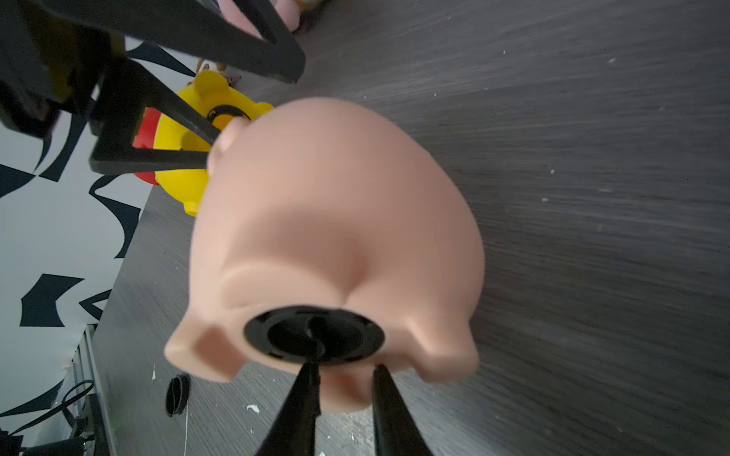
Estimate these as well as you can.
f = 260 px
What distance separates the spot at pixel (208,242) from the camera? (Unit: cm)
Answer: 7.3 centimetres
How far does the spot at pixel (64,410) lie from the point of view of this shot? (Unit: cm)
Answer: 44.7 centimetres
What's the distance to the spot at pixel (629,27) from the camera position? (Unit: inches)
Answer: 4.9 inches
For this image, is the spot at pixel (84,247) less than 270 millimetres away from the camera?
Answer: No
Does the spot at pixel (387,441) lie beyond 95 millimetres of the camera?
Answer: No
